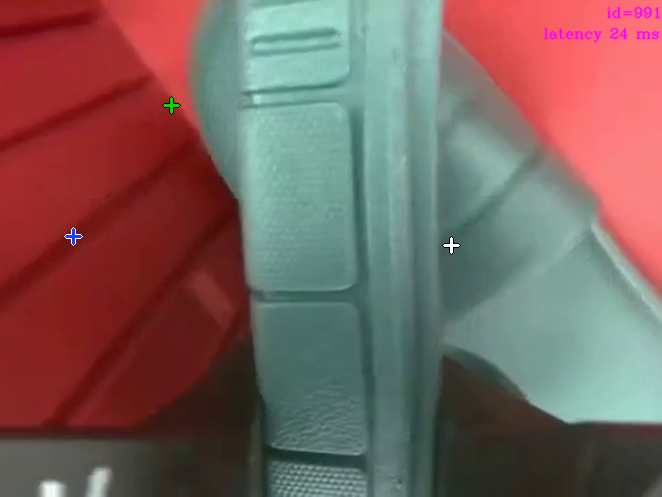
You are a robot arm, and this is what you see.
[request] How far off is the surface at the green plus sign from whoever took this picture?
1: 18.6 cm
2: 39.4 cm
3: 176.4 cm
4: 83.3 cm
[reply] 1
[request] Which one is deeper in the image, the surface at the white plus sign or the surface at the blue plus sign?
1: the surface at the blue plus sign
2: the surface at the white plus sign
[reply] 2
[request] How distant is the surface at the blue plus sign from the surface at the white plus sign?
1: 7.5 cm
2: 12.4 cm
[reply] 2
